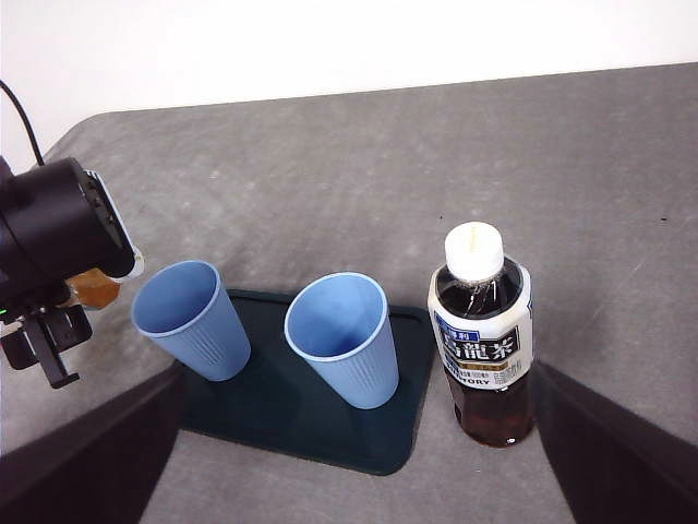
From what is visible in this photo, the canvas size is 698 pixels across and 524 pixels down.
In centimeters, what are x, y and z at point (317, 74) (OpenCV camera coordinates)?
(-6.4, -29.7, 79.0)

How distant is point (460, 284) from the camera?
0.906 ft

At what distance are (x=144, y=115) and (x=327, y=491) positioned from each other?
78.1cm

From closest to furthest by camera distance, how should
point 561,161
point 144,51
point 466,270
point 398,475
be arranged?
point 466,270, point 398,475, point 561,161, point 144,51

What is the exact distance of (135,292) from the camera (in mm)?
605

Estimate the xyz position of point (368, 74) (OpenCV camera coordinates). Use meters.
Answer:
(0.016, -0.290, 0.769)

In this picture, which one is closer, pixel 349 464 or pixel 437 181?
pixel 349 464

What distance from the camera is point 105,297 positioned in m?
0.450

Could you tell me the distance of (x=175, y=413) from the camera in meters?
0.115

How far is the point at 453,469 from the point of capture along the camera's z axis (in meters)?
0.386

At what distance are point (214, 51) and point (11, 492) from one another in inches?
33.04

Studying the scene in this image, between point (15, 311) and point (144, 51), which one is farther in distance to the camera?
point (144, 51)

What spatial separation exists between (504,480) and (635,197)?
12.91 inches

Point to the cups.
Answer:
[192, 319]

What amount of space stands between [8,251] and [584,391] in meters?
0.334

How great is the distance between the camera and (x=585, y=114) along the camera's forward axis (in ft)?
2.046

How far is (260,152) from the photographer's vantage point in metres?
0.742

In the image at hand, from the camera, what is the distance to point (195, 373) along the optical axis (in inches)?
19.64
